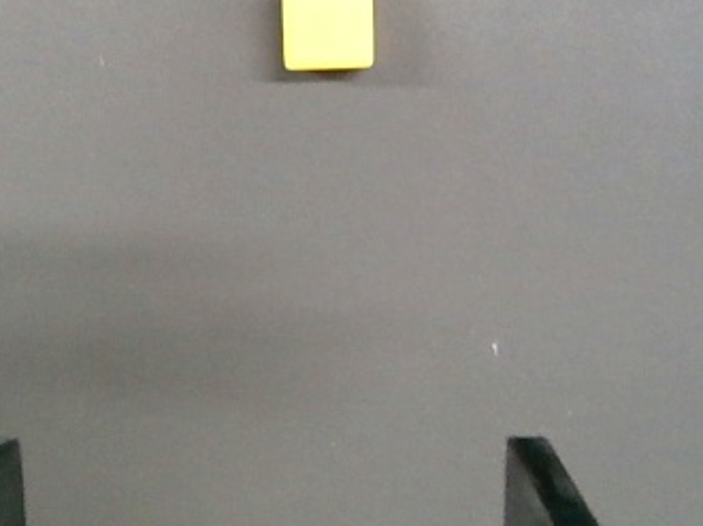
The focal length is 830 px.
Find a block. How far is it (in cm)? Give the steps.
Location: (327, 24)
Edge pixels: (280, 25), (375, 25)
Size in the image = 375 - 280 = 95 px
Actual size ~ 5.3 cm
Depth = focal length * actual size / size in the image = 830 * 5.3 / 95 = 46.3 cm
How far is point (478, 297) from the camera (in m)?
0.526
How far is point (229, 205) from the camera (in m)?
0.525
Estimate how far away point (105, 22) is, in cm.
51.1
